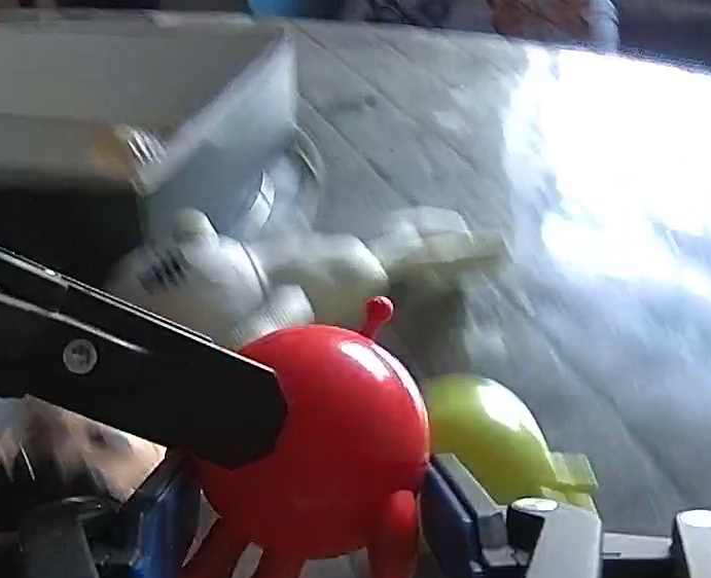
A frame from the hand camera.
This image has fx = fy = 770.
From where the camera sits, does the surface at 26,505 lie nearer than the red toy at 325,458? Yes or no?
No
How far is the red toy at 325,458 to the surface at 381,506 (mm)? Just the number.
13
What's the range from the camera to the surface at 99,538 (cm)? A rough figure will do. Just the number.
9
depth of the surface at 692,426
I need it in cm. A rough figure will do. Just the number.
26
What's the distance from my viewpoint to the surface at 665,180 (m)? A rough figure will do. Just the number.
0.42
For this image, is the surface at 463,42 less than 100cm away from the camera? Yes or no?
Yes
